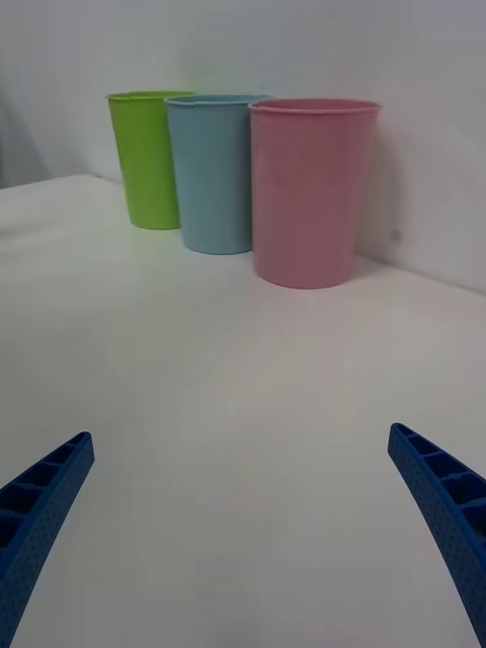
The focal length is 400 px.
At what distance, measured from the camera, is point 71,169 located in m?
1.19

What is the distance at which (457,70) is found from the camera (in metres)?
0.45

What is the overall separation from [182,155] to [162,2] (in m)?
0.34

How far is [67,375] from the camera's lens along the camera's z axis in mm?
404

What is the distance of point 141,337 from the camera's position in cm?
45.8

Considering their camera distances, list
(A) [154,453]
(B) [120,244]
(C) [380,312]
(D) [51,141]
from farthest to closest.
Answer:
(D) [51,141]
(B) [120,244]
(C) [380,312]
(A) [154,453]

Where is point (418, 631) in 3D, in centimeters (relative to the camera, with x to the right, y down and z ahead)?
(10.0, 16.9, 21.8)

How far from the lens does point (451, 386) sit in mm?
383

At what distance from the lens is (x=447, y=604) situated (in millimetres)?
228

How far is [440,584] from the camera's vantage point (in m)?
0.24

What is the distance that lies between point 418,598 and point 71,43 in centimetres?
119.5

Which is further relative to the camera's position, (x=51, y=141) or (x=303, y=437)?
(x=51, y=141)

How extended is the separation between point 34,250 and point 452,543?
731 millimetres

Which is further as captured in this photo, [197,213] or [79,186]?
[79,186]

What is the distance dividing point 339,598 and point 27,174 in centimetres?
163.1

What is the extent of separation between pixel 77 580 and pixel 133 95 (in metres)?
0.77

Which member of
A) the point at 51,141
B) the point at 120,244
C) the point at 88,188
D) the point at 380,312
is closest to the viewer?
the point at 380,312

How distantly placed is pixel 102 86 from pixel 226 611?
1046 millimetres

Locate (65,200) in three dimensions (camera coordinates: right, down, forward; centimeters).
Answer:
(-40.5, -29.5, 92.3)

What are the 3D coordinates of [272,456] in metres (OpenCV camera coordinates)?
(0.027, 0.103, 0.318)

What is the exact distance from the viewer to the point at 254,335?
458 mm

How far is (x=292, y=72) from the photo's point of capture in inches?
23.10

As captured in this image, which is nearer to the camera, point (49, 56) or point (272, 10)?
point (272, 10)
